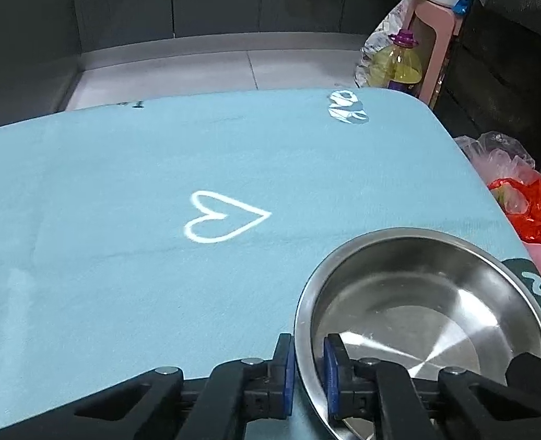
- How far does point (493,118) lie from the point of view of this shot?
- Point (493,118) sits about 81.6 cm away.
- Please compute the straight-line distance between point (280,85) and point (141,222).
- About 122.3 cm apart.
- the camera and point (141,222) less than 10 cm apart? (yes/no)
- No
